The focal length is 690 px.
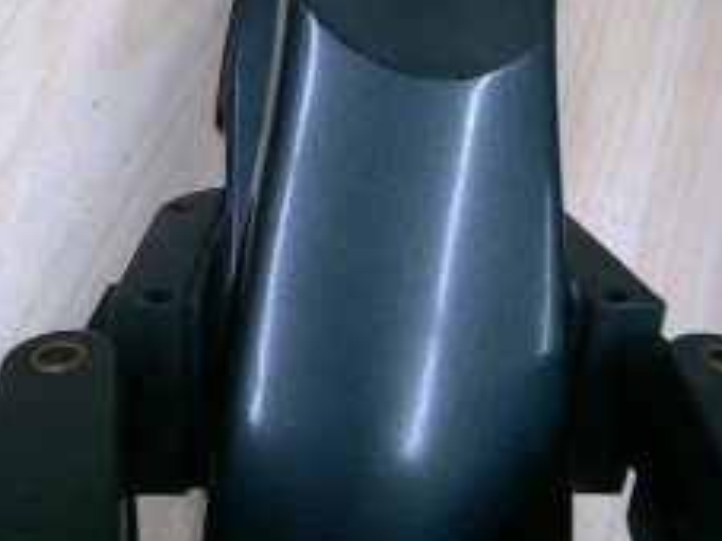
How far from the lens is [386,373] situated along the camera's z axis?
0.255 ft

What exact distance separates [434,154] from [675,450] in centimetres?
4.1

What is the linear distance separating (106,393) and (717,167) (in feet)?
0.568

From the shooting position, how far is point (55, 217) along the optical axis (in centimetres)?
15.0

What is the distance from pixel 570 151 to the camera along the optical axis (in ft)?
0.591

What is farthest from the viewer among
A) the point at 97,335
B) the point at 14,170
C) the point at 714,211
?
the point at 714,211

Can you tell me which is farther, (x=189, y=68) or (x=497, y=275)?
(x=189, y=68)

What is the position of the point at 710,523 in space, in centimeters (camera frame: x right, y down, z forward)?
(3.1, 2.3, 6.5)

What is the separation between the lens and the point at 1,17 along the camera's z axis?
0.534 ft

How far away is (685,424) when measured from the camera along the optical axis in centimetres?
7.1

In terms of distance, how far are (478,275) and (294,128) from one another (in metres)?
0.028

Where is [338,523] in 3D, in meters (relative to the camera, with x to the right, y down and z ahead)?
(-0.003, 0.027, 0.076)

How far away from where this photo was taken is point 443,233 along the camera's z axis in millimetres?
81

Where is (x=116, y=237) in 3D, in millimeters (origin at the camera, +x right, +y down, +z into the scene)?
(-55, -8, 151)

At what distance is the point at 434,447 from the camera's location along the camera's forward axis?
3.01 inches

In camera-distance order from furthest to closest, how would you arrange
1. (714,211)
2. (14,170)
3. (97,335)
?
(714,211), (14,170), (97,335)

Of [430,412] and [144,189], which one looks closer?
[430,412]

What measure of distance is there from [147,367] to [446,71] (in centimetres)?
5.0

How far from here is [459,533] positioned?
7.6 cm

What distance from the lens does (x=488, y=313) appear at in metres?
0.081

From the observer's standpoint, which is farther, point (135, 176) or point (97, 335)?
point (135, 176)

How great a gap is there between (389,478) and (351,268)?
23 millimetres

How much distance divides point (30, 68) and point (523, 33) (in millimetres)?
125
